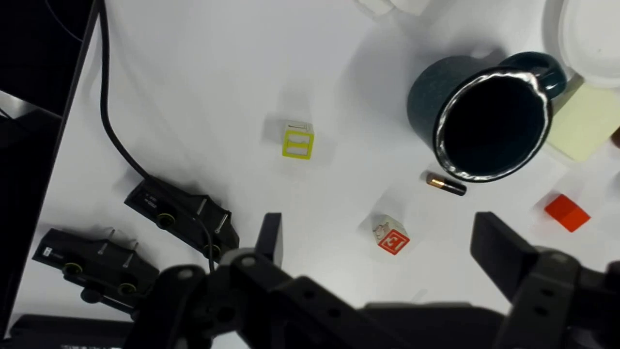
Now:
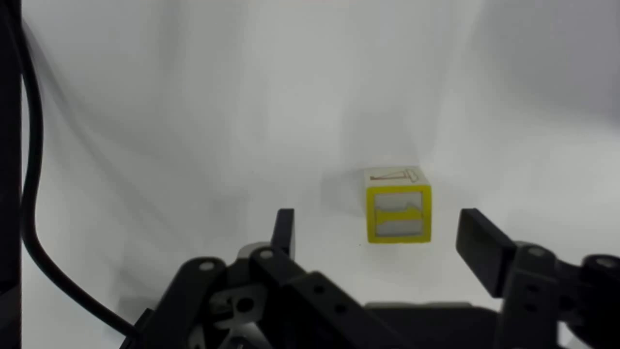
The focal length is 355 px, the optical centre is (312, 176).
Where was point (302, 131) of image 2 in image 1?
[258, 93]
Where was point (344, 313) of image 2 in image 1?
on the gripper
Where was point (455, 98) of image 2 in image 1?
[334, 93]
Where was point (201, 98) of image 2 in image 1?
[206, 63]
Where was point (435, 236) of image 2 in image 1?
[313, 158]
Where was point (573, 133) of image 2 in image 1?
[380, 121]
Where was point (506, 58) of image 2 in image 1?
[358, 81]
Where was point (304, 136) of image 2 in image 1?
[258, 95]
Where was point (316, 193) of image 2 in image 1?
[258, 126]
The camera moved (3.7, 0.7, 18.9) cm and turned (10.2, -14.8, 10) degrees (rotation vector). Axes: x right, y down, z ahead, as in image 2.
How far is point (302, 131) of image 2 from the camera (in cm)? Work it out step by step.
Same point in image 1: (258, 93)
Lens distortion: small
Without the rotation = (258, 93) rotated by (-10.2, 14.8, -10) degrees = (342, 160)
Parallax in x = 342 - 302 = 40 px
Pixels from centre = 342 - 312 = 30 px
Depth = (focal length × move right - pixels from centre × move ahead) / parallax = (355 × 3.7 - 30 × 18.9) / 40 = (1313.5 - 567) / 40 = 746.5 / 40 = 18.7 cm
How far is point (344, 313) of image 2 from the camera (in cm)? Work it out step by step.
Same point in image 1: it moves with the camera, so can't triangulate
Depth ≈ 8.5 cm
